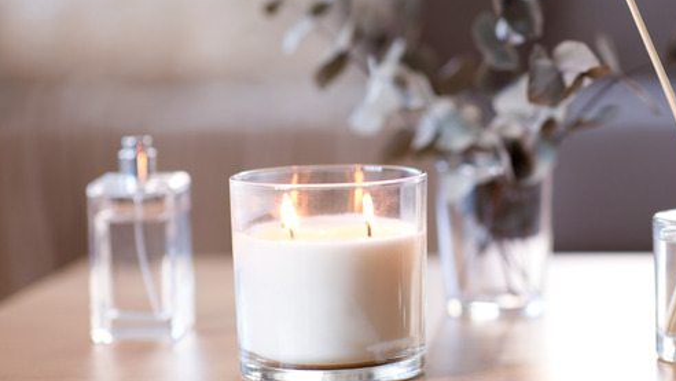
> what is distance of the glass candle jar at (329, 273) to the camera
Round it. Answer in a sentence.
That's 101 cm.
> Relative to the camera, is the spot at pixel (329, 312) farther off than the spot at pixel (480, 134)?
no
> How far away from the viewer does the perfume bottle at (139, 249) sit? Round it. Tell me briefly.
Estimated at 120 cm.
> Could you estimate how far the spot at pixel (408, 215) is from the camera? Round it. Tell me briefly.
About 104 cm from the camera.
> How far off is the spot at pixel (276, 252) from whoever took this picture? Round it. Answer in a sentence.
The depth is 101 cm.
